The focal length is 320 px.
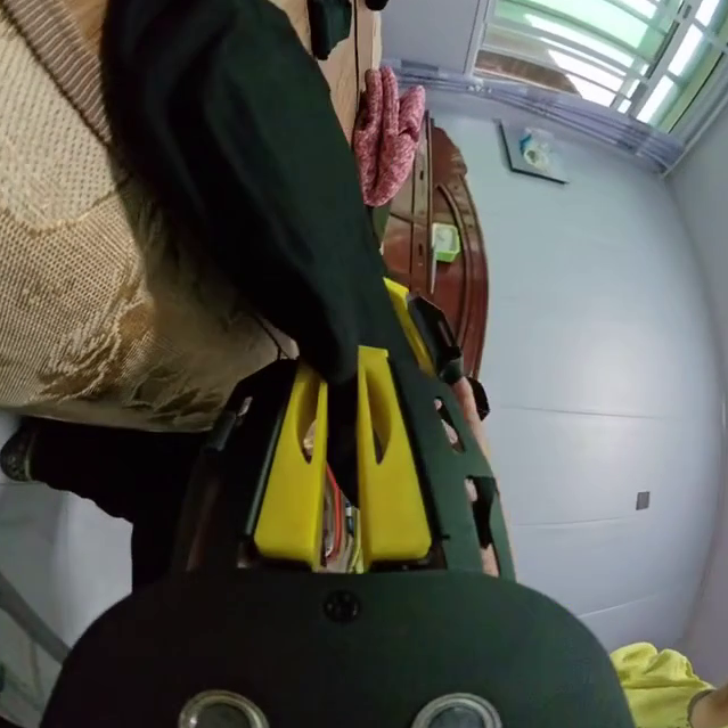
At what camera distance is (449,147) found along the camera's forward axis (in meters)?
1.913

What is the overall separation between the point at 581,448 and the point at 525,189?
1.753 m

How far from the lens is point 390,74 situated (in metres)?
0.753

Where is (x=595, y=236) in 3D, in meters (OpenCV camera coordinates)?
(1.688, -0.898, 1.881)

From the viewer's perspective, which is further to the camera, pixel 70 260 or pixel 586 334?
pixel 586 334

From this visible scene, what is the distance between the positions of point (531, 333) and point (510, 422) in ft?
1.720

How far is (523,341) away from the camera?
171.4cm

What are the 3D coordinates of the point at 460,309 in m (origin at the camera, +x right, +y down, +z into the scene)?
(0.524, -0.291, 1.678)

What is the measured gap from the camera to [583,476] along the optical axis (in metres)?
1.555

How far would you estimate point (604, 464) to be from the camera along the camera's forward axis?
5.125ft

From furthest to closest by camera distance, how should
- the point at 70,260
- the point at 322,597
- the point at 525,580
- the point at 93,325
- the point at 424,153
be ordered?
the point at 424,153
the point at 525,580
the point at 93,325
the point at 70,260
the point at 322,597

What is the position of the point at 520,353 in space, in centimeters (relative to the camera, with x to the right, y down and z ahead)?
(88.0, -5.5, 170.0)

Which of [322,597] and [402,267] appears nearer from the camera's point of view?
[322,597]

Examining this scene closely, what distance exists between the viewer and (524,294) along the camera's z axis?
177.1 cm

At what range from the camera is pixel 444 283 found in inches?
66.62

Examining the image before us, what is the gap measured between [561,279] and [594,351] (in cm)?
49.0

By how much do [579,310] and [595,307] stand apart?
0.146m

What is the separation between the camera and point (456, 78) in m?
2.001

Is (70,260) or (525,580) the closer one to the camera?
(70,260)

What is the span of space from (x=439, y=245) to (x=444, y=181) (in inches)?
21.93

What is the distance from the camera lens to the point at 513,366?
5.535 feet

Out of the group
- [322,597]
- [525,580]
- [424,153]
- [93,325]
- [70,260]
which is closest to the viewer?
[322,597]

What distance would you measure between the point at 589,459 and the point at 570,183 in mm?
1985
